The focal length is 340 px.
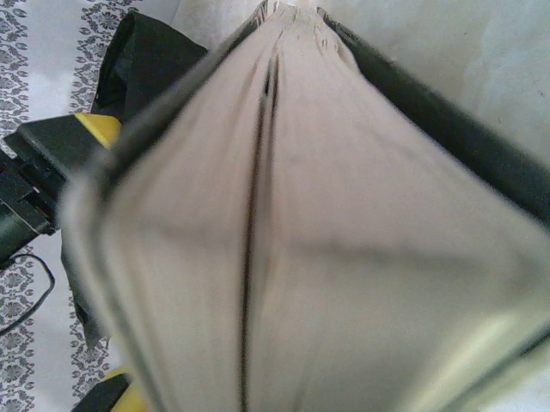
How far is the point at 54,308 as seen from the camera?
2.339 ft

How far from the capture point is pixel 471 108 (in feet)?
0.498

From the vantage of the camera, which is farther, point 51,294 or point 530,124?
point 51,294

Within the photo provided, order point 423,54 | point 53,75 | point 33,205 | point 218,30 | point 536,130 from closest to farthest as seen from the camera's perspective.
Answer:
point 536,130 < point 423,54 < point 33,205 < point 218,30 < point 53,75

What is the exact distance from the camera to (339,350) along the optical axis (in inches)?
2.56

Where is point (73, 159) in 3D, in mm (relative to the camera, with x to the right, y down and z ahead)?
(-138, -35, 230)

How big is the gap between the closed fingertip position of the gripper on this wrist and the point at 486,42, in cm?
15.2

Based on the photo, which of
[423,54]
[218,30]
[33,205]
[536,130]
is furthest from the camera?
[218,30]

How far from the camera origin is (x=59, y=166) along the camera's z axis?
22.6 centimetres

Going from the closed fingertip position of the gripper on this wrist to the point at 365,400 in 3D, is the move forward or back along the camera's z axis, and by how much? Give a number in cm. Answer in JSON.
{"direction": "back", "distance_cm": 3.5}

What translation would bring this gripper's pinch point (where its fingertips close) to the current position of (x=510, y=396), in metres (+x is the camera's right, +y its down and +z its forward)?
(0.099, 0.044, 0.048)

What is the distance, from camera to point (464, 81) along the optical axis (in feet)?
0.506

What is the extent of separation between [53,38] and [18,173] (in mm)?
391

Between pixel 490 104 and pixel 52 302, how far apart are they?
0.841 metres

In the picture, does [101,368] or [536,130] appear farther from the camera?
[101,368]

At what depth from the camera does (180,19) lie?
0.448m

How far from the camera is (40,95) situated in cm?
58.9

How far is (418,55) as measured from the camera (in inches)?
6.79

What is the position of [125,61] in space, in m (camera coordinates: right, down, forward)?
(-0.183, -0.181, 0.409)

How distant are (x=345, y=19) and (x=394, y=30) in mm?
41

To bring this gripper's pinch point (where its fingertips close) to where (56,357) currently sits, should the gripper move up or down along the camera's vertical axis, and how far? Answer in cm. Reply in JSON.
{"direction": "down", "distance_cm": 26.7}

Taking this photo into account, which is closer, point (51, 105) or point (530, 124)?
point (530, 124)

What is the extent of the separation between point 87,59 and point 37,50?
6.6cm

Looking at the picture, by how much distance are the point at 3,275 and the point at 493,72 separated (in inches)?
34.30

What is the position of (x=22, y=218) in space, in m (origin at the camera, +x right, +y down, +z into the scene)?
(-0.166, 0.006, 0.220)

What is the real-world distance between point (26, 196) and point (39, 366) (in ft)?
2.051

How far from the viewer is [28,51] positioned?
506mm
